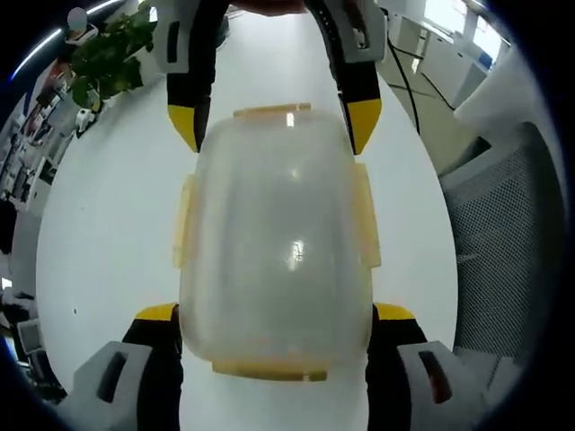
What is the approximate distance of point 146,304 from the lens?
0.160 m

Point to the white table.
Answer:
(99,224)

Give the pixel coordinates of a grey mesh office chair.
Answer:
(503, 251)

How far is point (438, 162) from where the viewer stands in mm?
1011

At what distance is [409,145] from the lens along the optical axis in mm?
195

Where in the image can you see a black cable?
[406, 81]

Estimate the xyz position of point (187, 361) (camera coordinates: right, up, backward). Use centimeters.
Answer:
(-10.0, -15.0, -13.7)

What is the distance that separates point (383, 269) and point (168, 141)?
0.322 metres

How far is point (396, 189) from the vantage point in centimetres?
17.7

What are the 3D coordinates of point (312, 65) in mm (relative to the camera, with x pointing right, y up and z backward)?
(54, 281, -268)

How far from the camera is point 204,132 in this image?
0.396 feet

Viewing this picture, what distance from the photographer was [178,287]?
16.4 centimetres

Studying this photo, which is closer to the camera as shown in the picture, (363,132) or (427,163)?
(363,132)

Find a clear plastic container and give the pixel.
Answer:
(274, 233)

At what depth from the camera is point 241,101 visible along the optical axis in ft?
0.802

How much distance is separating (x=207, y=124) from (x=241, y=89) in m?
0.089

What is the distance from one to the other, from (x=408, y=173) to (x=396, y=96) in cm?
171.8

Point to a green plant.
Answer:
[108,63]

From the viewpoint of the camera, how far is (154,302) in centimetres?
16.0

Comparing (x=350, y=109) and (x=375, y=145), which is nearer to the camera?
(x=350, y=109)

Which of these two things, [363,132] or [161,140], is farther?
[161,140]

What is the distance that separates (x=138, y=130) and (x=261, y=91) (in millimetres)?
251
